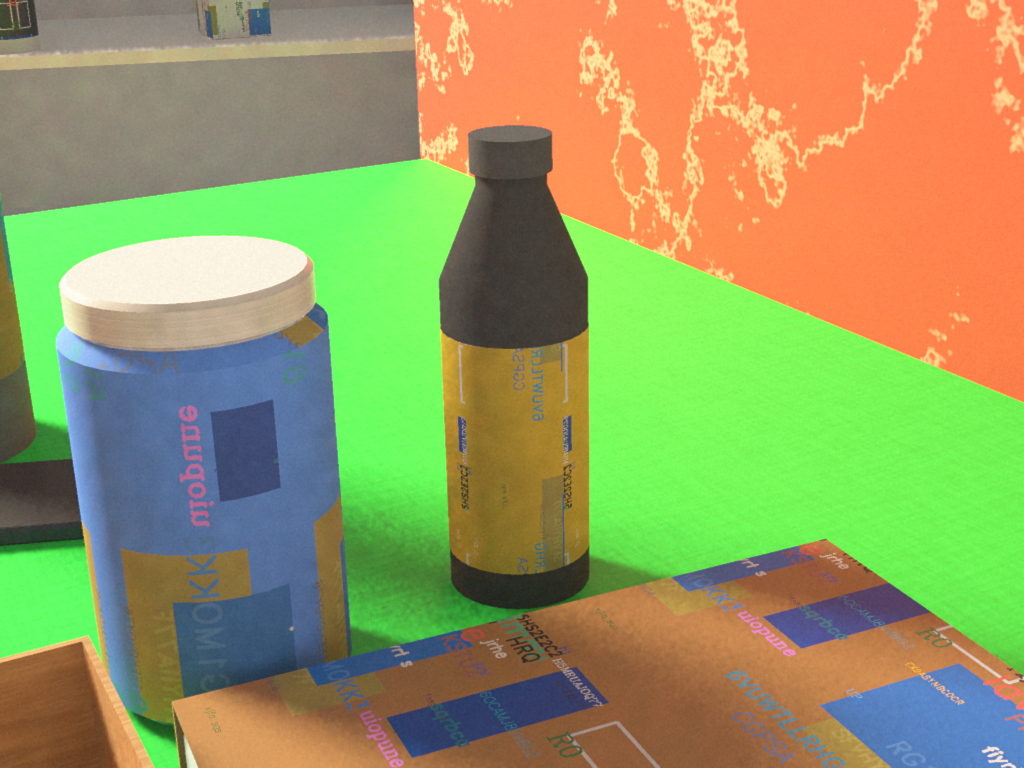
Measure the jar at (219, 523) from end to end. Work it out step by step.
Actual size ≈ 14.9 cm
Endpoints: (178, 238), (243, 683)
Size in pixels = √((243 − 178)² + (683 − 238)²) = 450 px
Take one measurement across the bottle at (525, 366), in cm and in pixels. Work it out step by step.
Actual size ≈ 5.3 cm
Endpoints: (442, 367), (588, 366)
Size in pixels = √((588 − 442)² + (367 − 366)²) = 146 px
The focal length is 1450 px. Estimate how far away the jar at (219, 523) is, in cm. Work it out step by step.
Distance = focal length × actual size / size in pixels = 1450 × 14.9 / 450 = 48.0 cm
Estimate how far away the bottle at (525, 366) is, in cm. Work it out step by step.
Distance = focal length × actual size / size in pixels = 1450 × 5.3 / 146 = 52.6 cm
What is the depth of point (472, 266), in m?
0.510
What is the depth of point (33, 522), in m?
0.608
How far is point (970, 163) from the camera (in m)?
0.730
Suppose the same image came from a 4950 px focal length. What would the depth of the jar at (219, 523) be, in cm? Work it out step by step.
Distance = focal length × actual size / size in pixels = 4950 × 14.9 / 450 = 163.9 cm
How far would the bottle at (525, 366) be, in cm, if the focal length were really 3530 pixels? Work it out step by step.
Distance = focal length × actual size / size in pixels = 3530 × 5.3 / 146 = 128.1 cm
